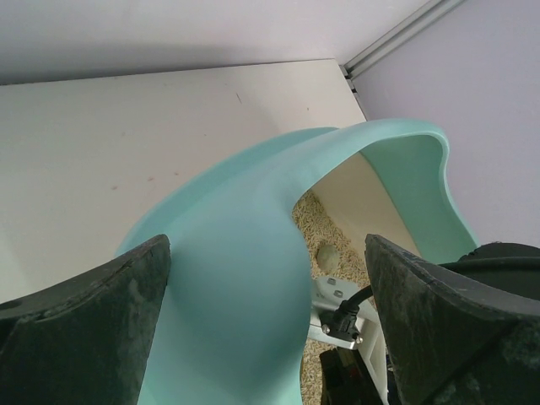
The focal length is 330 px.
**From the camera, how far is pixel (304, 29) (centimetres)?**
41.7 centimetres

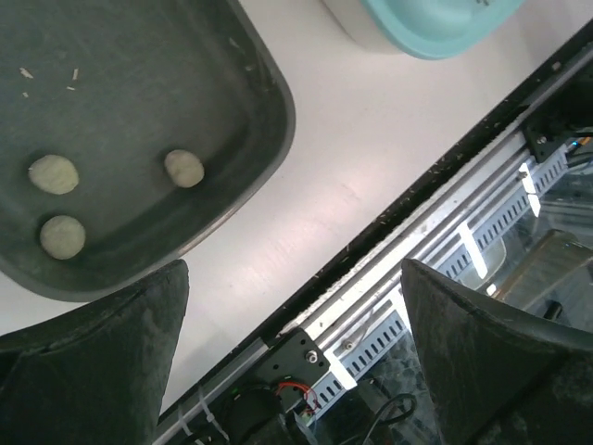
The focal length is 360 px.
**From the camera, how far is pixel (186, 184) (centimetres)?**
32.4 centimetres

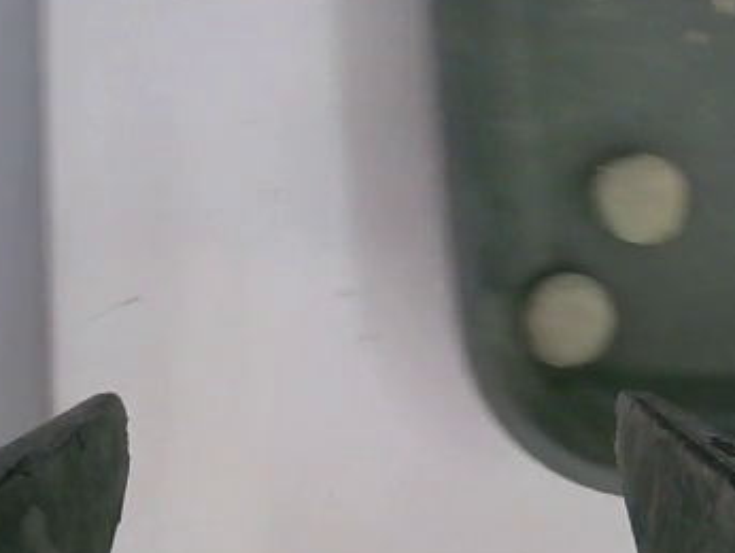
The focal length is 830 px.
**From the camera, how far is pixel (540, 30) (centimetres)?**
33.6 centimetres

